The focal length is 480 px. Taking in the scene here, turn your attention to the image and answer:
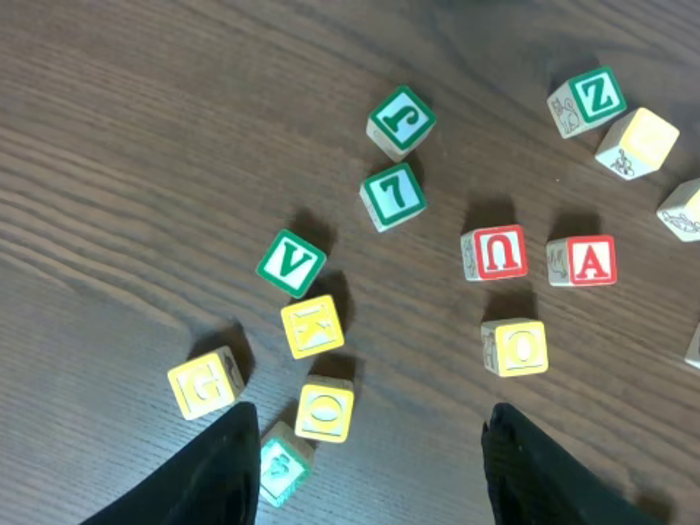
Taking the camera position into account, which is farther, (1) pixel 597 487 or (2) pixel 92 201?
(2) pixel 92 201

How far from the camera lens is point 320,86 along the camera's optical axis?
0.309 m

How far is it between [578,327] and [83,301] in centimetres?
31.6

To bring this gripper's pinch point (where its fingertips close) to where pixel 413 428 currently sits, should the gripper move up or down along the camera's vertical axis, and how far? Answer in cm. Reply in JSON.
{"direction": "down", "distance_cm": 7.2}

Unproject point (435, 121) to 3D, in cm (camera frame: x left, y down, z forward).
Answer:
(-5.1, -8.3, 27.9)

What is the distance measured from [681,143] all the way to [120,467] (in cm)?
42.3

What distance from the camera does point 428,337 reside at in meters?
0.303

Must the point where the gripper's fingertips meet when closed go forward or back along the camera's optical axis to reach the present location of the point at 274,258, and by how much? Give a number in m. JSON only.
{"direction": "forward", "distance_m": 0.178}

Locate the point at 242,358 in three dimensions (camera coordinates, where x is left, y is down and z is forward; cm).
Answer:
(6.7, 6.0, 29.9)

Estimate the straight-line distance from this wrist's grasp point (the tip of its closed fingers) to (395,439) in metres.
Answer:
0.220

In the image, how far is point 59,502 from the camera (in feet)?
0.960

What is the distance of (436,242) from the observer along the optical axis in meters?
0.306

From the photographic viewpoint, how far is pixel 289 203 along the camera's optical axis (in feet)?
1.000

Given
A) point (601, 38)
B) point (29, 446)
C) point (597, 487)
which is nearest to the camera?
point (597, 487)

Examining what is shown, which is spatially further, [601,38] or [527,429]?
[601,38]

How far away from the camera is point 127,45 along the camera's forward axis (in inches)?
12.09

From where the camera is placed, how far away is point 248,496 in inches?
3.48

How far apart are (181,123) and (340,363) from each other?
0.183 m

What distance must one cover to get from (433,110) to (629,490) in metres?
0.281

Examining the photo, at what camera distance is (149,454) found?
295mm

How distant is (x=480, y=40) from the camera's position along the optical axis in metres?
0.313

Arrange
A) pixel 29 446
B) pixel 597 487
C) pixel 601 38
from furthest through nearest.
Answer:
pixel 601 38 → pixel 29 446 → pixel 597 487

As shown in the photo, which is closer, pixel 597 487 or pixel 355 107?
pixel 597 487

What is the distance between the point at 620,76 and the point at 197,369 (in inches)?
13.06

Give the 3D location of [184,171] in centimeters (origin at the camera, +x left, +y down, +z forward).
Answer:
(10.5, -5.8, 30.4)

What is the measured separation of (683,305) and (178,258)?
33.3 centimetres

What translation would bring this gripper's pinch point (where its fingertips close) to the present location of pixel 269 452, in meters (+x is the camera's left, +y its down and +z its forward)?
(0.048, 0.073, 0.173)
